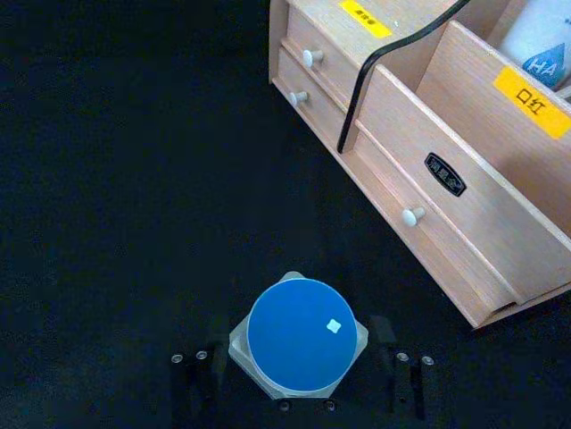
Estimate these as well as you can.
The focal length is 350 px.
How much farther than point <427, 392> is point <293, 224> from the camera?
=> ~140 millimeters
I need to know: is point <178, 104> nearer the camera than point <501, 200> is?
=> No
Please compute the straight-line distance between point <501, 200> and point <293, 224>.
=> ~132 millimeters
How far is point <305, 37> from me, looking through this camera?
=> ~270 millimeters
